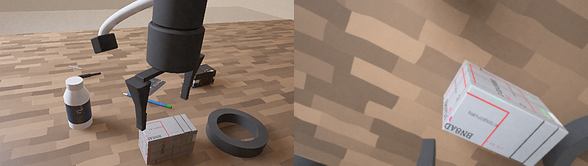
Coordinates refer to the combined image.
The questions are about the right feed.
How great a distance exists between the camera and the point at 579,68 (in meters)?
0.17

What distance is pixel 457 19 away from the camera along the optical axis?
160 millimetres

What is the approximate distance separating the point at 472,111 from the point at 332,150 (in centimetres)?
20.1

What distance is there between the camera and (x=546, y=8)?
153mm

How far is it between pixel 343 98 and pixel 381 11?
0.10 meters

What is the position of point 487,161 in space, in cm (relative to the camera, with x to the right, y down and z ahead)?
(5.9, 9.9, 23.2)

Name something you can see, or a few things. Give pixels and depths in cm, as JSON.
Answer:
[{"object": "box", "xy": [499, 116], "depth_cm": 13.5}]

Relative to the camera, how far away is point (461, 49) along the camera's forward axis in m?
0.17

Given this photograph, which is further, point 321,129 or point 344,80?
point 321,129

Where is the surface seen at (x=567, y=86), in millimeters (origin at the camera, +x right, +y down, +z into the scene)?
(126, 3, 183)

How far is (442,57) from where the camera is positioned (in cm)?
17.5

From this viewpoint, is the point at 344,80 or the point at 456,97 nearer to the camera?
the point at 456,97

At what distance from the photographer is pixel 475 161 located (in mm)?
233

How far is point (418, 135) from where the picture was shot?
0.22m

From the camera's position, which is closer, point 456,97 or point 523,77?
point 456,97

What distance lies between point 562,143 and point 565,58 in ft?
0.30

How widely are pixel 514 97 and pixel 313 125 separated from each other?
226 mm

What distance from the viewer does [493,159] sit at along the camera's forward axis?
230 mm
